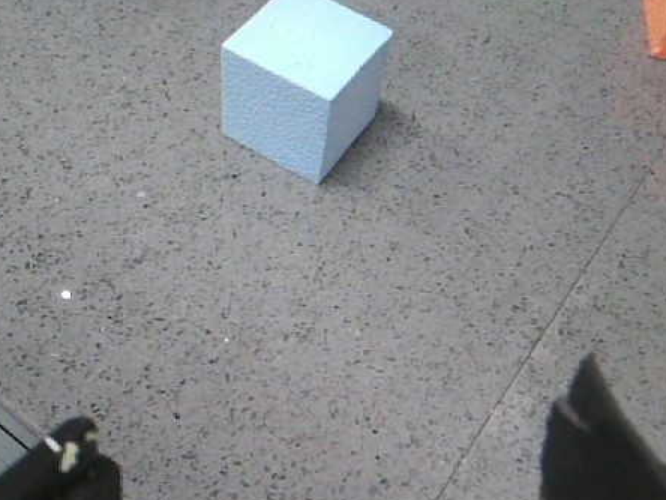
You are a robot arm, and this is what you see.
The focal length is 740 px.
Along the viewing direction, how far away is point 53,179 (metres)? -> Approx. 0.355 metres
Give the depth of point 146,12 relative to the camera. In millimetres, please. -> Approx. 430 millimetres
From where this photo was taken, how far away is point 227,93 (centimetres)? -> Approx. 36.1 centimetres
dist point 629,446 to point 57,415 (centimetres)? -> Approx. 24.8 centimetres
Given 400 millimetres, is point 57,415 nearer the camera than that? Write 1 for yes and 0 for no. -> 1
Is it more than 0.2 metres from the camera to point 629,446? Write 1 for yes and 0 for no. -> 0
